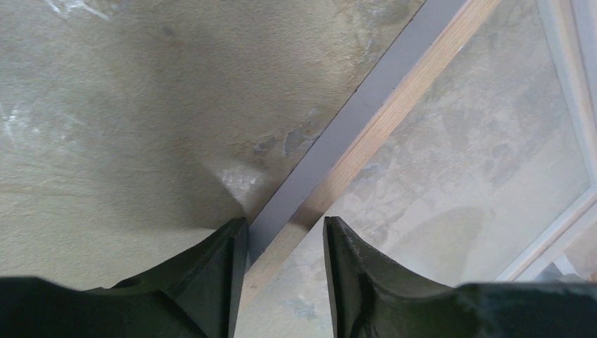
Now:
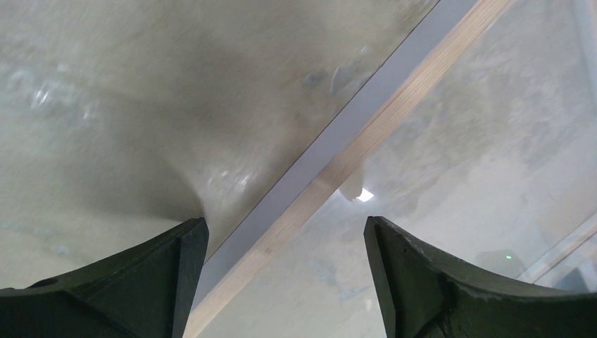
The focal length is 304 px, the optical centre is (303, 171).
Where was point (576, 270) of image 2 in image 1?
[552, 263]
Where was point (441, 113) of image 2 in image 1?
[400, 154]
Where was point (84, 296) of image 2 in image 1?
on the gripper
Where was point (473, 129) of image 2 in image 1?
[434, 162]
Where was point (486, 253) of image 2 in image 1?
[462, 264]
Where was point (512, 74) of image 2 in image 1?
[466, 108]
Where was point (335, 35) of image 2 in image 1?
[280, 104]
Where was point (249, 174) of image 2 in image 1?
hidden
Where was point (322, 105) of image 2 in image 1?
[277, 168]
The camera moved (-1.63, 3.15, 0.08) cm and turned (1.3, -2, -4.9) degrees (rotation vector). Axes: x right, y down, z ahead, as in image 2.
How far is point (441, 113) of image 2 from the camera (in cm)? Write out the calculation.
Same point in image 1: (400, 154)
Lens distortion: small
Without the rotation = (400, 154) rotated by (-1.3, 2, 4.9) degrees = (413, 170)
Shift in y = 170 - 113 = 57 px
Pixels from centre = 170 - 171 = -1 px
Depth = (focal length * move down - pixels from centre * move ahead) / shift = (304 * 3.15 - (-1) * 0.08) / 57 = (957.6 - (-0.08)) / 57 = 957.68 / 57 = 16.8 cm
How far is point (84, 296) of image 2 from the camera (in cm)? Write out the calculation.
Same point in image 1: it moves with the camera, so can't triangulate
Estimated depth ~ 6.4 cm
